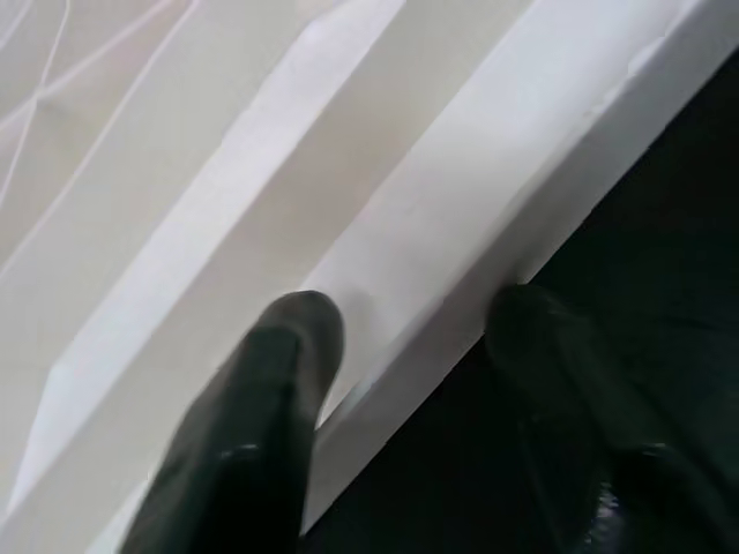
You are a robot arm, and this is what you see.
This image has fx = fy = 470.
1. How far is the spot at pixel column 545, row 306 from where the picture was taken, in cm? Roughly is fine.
8 cm.
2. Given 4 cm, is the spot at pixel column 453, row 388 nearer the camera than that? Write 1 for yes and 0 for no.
0
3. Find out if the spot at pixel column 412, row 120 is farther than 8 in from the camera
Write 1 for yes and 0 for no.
0
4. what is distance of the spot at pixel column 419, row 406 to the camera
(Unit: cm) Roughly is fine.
10 cm.
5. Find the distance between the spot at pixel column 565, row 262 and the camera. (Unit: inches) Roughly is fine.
4 in.
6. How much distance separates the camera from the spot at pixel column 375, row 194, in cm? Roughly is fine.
13 cm.
